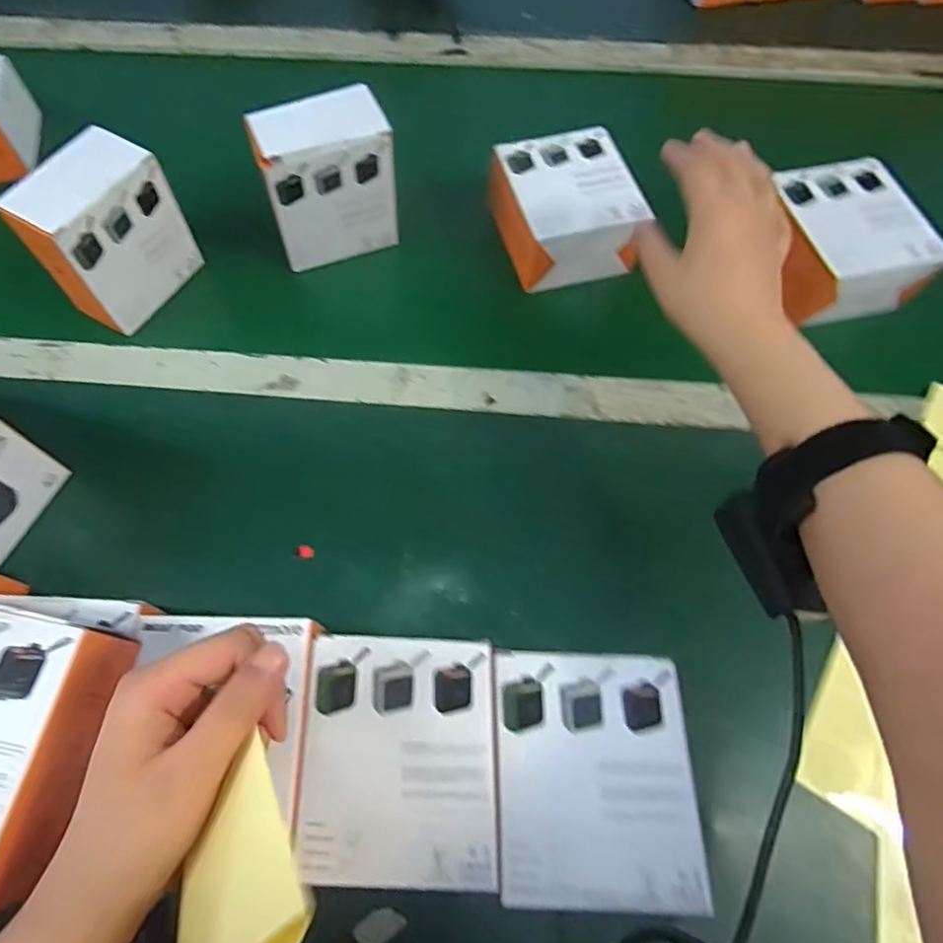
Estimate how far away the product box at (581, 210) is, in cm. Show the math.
Endpoints: (495, 225), (643, 194)
Real span ≈ 12.8 cm
Span in the image = √((643 - 495)² + (225 - 194)²) = 151 px
Focal length ≈ 590 px
Distance from the camera = focal length × real span / span in the image = 590 × 12.8 / 151 = 50.0 cm
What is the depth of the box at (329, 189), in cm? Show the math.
Endpoints: (310, 96), (356, 257)
Real span ≈ 13.9 cm
Span in the image = √((356 - 310)² + (257 - 96)²) = 167 px
Distance from the camera = focal length × real span / span in the image = 590 × 13.9 / 167 = 49.1 cm
